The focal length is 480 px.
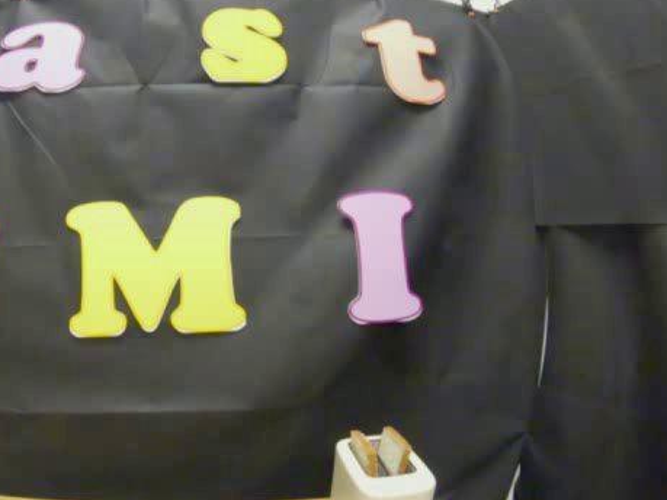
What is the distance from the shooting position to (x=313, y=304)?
97.5 cm

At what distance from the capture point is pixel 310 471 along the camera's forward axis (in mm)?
932

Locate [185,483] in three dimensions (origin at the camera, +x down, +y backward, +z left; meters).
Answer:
(0.548, -0.825, 0.284)

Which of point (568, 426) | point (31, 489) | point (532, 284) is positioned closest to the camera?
point (31, 489)

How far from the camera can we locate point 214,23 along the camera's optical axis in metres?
1.021

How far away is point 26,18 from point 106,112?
1.309 ft

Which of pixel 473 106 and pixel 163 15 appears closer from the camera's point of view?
pixel 163 15

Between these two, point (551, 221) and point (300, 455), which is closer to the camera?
point (300, 455)

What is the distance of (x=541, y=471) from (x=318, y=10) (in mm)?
1448

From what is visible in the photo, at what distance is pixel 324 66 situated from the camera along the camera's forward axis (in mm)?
1107

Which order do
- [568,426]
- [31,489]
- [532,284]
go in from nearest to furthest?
[31,489] → [568,426] → [532,284]

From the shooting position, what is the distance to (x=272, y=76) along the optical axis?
1058 millimetres

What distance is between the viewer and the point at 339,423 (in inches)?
38.02

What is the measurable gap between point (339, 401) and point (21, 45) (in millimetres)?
1180

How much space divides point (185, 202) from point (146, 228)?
102 mm

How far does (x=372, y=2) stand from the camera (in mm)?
1227

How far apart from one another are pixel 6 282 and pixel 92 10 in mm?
780

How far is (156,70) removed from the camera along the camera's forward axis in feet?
3.095

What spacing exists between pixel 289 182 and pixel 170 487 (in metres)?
0.785

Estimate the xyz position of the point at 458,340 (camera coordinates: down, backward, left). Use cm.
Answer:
(22.4, -107.1, -30.5)

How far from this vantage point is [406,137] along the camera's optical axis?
44.58 inches

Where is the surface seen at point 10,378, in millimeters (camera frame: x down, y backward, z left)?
(273, -721, 620)

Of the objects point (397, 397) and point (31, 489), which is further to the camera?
point (397, 397)
